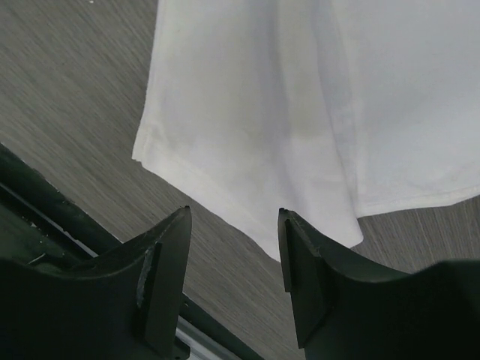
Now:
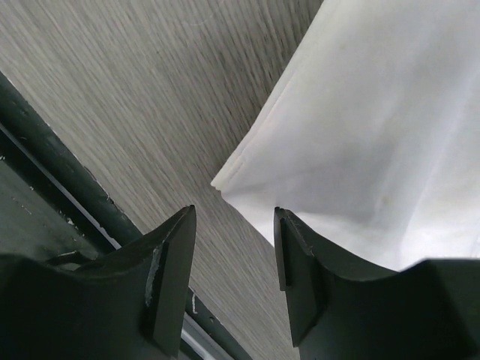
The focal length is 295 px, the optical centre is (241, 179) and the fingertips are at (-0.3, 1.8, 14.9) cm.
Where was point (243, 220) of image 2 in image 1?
[168, 185]
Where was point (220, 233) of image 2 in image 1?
[156, 204]
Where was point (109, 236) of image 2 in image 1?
[74, 238]
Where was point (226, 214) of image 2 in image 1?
[154, 184]
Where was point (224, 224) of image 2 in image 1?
[156, 194]
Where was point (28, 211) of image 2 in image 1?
out of view
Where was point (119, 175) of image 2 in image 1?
[62, 169]
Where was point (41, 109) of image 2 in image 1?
out of view
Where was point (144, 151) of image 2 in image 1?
[76, 144]
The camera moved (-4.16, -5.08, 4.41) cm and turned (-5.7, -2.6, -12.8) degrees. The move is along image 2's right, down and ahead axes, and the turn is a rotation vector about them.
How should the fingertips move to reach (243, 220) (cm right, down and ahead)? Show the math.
Match in image 1: (168, 185)
Lens distortion: small
With the camera's turn undone = (168, 185) rotated by (5.7, 2.6, 12.8) degrees = (185, 141)
Shift in y = 141 - 220 = -79 px
Pixels from centre = 141 - 179 = -38 px
Depth = (focal length * move down - pixels from centre * move ahead) / shift = (295 * (-5.08) - (-38) * 4.41) / (-79) = (-1498.6 - (-167.58)) / (-79) = -1331.02 / (-79) = 16.8 cm
Right of the camera = (x - centre x) * depth / focal length = (243 - 241) * 16.8 / 295 = 0.1 cm
Down from the camera = (y - centre y) * depth / focal length = (220 - 179) * 16.8 / 295 = 2.3 cm
From the fingertips = (right, down, depth) - fingertips = (0.1, 2.3, 16.8) - (-0.3, 1.8, 14.9) = (0.4, 0.5, 1.9) cm
Between the fingers? maybe
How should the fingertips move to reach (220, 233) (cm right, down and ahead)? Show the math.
Match in image 1: (156, 204)
Lens distortion: small
With the camera's turn undone = (156, 204) rotated by (5.7, 2.6, 12.8) degrees = (170, 157)
Shift in y = 157 - 233 = -76 px
Pixels from centre = 157 - 179 = -22 px
Depth = (focal length * move down - pixels from centre * move ahead) / shift = (295 * (-5.08) - (-22) * 4.41) / (-76) = (-1498.6 - (-97.02)) / (-76) = -1401.58 / (-76) = 18.4 cm
Right of the camera = (x - centre x) * depth / focal length = (220 - 241) * 18.4 / 295 = -1.3 cm
Down from the camera = (y - centre y) * depth / focal length = (233 - 179) * 18.4 / 295 = 3.4 cm
From the fingertips = (right, down, depth) - fingertips = (-1.3, 3.4, 18.4) - (-0.3, 1.8, 14.9) = (-1.0, 1.6, 3.5) cm
Between the fingers? no
